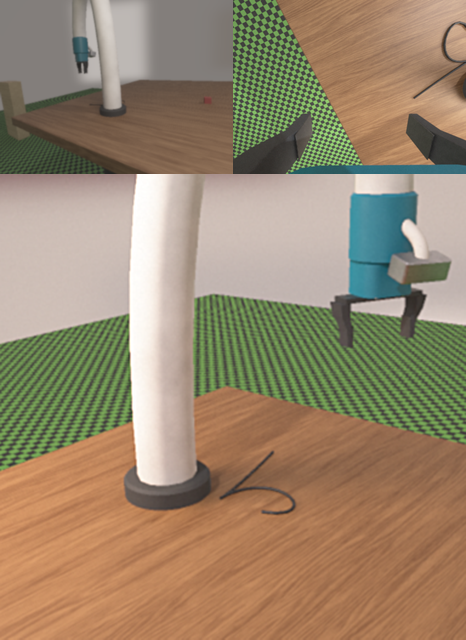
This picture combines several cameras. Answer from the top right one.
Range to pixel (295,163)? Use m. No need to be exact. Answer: 1.44 m.
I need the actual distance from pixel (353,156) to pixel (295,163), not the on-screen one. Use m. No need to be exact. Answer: 0.78 m.
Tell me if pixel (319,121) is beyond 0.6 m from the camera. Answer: Yes.
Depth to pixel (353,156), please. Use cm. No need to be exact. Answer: 143 cm.
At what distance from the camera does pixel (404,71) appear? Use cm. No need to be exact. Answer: 20 cm.
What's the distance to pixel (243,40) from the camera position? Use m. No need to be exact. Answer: 1.03 m.
